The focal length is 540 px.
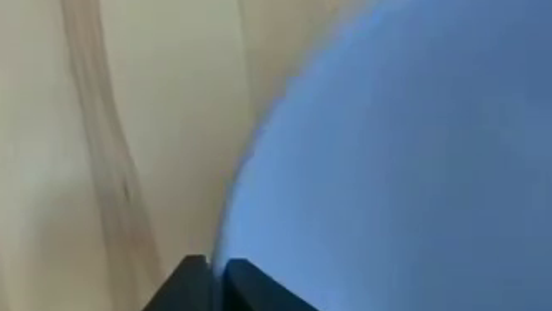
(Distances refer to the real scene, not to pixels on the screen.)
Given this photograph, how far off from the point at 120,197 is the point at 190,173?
24mm

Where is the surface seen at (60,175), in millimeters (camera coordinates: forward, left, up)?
(168, 70, -6)

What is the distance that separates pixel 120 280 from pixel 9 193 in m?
0.046

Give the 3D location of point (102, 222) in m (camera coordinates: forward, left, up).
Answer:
(0.171, 0.057, -0.022)

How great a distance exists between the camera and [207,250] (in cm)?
17.7

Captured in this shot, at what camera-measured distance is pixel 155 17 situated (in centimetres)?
17.4

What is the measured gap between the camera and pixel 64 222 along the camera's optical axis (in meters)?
0.168

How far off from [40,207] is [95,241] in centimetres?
2.1

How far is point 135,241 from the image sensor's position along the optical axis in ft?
0.567

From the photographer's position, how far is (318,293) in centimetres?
14.0

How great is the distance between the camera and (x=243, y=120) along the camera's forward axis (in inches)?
7.04

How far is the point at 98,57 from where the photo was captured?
170 millimetres

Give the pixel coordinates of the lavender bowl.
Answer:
(479, 175)

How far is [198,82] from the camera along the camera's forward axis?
0.176 metres

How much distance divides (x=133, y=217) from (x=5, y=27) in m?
0.074
